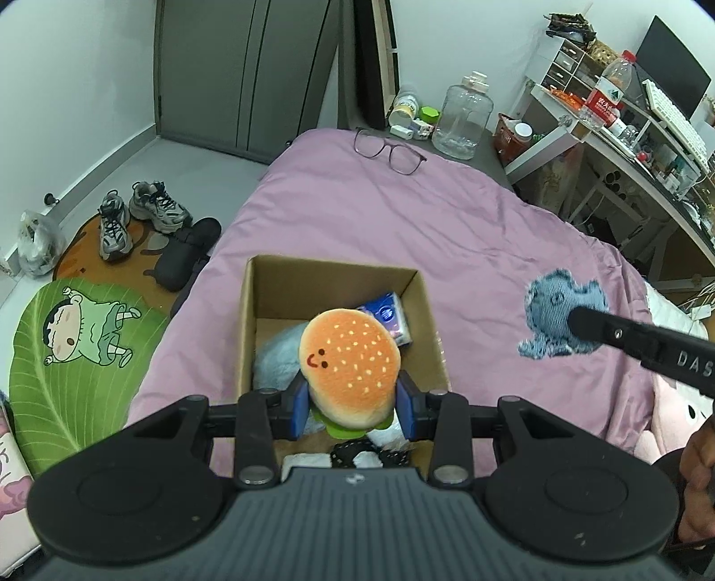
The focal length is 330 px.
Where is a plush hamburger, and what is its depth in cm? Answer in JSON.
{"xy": [351, 364], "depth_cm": 13.5}
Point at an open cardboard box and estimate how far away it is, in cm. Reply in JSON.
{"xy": [333, 277], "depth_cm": 30.0}
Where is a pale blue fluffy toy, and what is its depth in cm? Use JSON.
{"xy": [275, 358], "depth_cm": 25.1}
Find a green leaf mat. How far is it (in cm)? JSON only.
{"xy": [76, 349], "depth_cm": 64.4}
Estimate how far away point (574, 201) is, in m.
0.930
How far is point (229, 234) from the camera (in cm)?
40.5
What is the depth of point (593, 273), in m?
0.557
